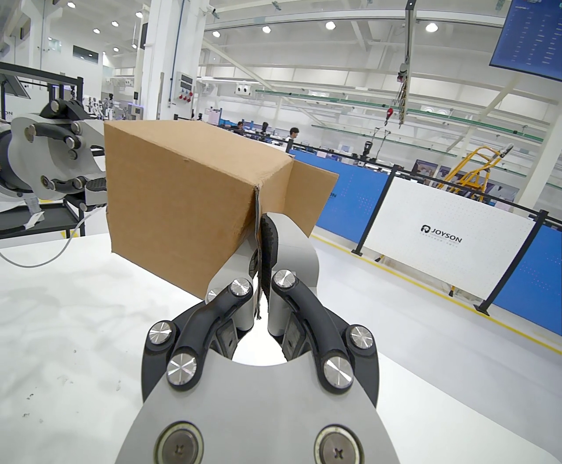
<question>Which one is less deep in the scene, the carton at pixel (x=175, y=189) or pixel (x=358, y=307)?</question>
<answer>The carton at pixel (x=175, y=189).</answer>
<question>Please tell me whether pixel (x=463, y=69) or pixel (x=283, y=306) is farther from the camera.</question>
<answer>Pixel (x=463, y=69).</answer>
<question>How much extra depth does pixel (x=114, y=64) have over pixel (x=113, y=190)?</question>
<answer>490.9 centimeters.</answer>
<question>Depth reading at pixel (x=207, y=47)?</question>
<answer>496.3 centimeters.</answer>
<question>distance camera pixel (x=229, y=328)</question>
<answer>8.0 centimeters.</answer>
